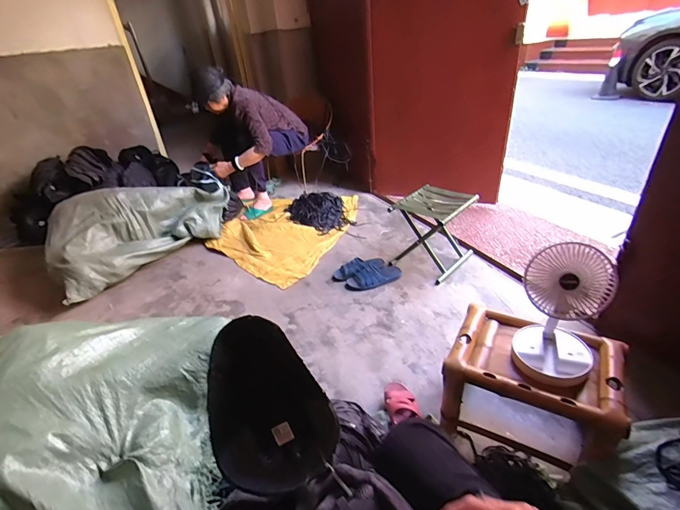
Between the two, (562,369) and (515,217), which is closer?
(562,369)

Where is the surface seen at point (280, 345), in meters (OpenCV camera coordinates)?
(-0.081, 0.124, 0.484)

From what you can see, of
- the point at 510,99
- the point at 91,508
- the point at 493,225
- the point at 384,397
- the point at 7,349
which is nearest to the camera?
the point at 91,508

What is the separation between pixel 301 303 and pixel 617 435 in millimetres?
1081

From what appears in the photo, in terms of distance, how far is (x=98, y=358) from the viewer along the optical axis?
85.9 centimetres

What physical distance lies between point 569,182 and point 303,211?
5.937 feet

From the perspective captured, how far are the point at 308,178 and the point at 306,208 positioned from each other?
42.2 cm

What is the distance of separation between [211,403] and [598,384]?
2.611ft

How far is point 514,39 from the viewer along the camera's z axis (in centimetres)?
158.1

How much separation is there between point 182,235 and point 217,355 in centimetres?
166.2

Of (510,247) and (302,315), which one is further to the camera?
(510,247)

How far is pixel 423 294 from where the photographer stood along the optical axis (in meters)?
1.476

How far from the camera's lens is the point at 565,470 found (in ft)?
2.696

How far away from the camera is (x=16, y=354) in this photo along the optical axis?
0.784 meters

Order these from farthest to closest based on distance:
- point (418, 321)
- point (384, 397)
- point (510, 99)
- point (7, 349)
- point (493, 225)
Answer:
1. point (493, 225)
2. point (510, 99)
3. point (418, 321)
4. point (384, 397)
5. point (7, 349)

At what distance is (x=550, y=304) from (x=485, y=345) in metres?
0.208

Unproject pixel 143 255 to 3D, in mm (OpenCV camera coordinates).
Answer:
(-1008, 5, 1825)

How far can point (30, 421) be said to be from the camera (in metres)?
0.708

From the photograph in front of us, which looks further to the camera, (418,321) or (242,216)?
(242,216)

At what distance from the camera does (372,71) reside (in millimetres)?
2039

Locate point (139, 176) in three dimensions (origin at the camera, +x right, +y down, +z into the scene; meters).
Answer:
(-1.351, -0.525, 2.401)

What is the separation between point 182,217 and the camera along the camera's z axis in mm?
2010

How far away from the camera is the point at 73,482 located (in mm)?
690
